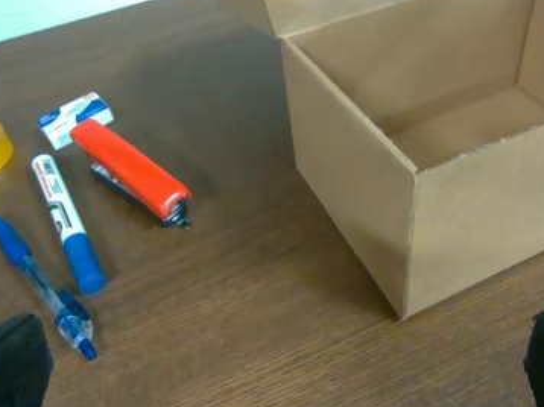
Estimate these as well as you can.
Measured sideways from the fingers, the position of the blue pen at x=72, y=319 is 4.6 inches left.
To center on the box at x=508, y=87, the arm must translate right.
Ignoring sideways offset, the blue pen at x=72, y=319 is ahead of the fingertips along the gripper's axis by 5.0 inches.
